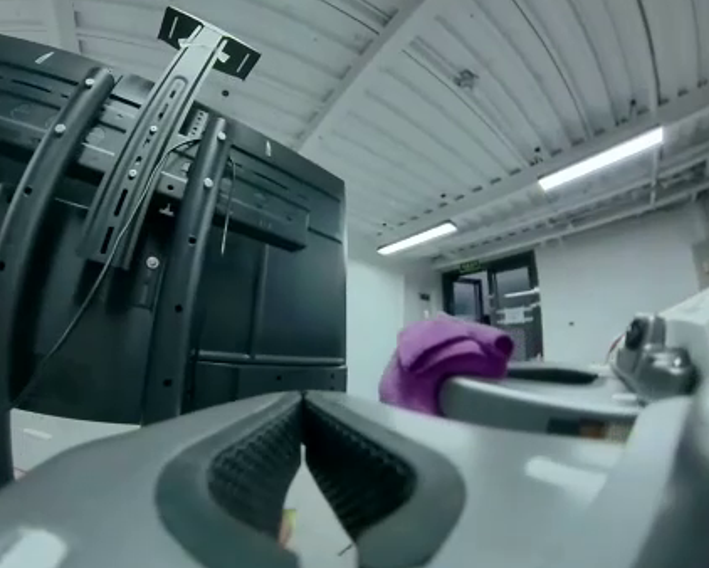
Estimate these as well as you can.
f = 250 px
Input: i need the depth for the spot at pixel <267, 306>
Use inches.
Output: Its depth is about 19.3 inches.
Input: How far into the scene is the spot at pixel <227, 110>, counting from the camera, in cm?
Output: Depth: 161.1 centimeters.
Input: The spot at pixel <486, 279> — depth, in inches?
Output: It's 177.1 inches away.
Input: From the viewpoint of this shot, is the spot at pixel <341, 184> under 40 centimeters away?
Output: no
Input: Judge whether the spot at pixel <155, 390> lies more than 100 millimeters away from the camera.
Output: yes
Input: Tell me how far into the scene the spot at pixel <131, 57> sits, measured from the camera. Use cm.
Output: 93.5 centimeters, roughly.
